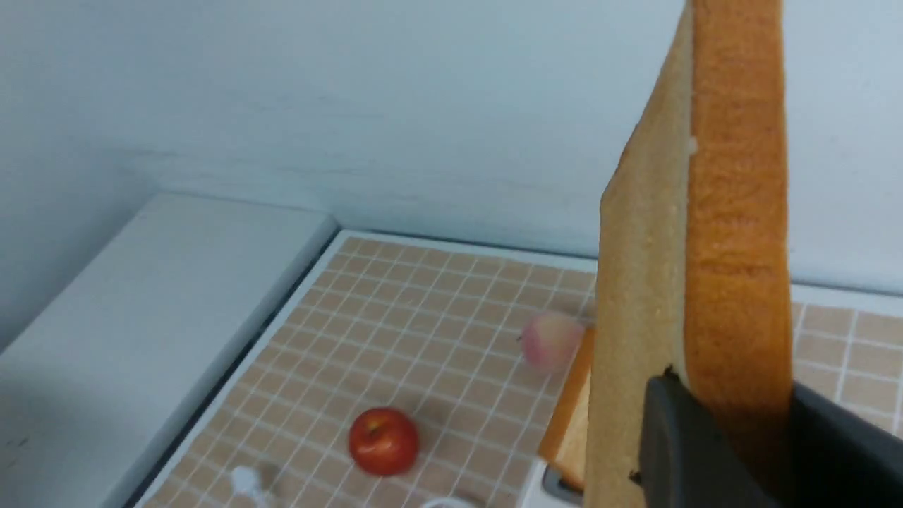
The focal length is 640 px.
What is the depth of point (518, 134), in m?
0.730
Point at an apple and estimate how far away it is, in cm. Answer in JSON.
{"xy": [384, 445], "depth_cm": 69.7}
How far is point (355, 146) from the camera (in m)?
0.902
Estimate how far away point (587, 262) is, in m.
0.846
